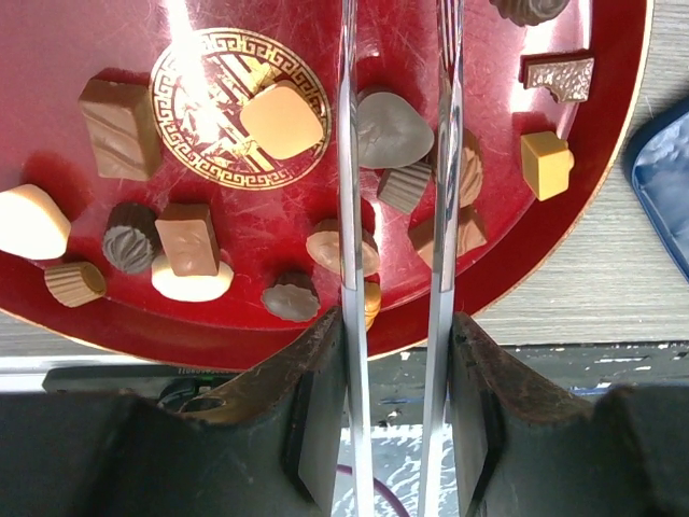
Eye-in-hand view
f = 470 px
Question: Figure out the distance from the fingertips to the plate at pixel column 30, row 51.
Answer: 159 millimeters in a straight line.

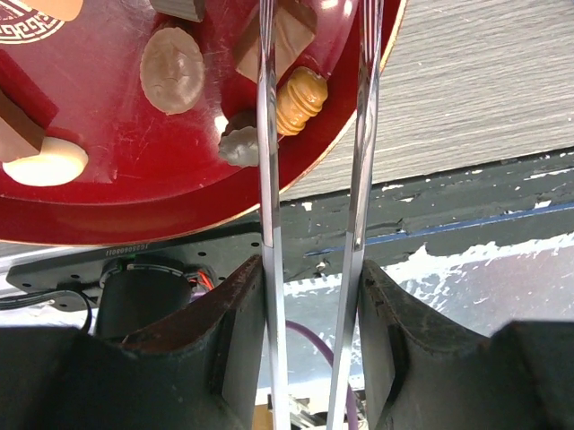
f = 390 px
Question: Figure out the distance from the fingertips to the red plate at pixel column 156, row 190.
Answer: 131 millimeters in a straight line.

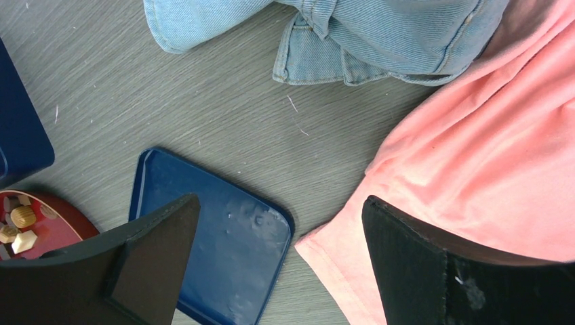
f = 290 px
Question: Figure out the distance from the fingertips to the denim cloth at pixel column 356, row 42.
Answer: 106 millimeters in a straight line.

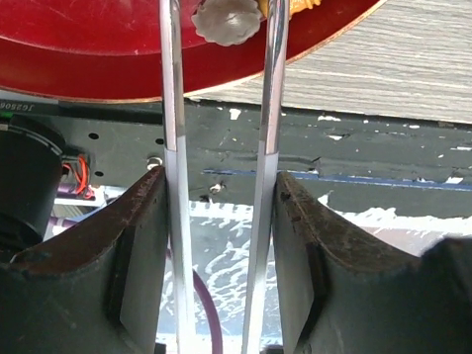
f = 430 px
Question: Figure out the distance from the fingertips to the red plate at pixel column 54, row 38.
Answer: 122 millimeters in a straight line.

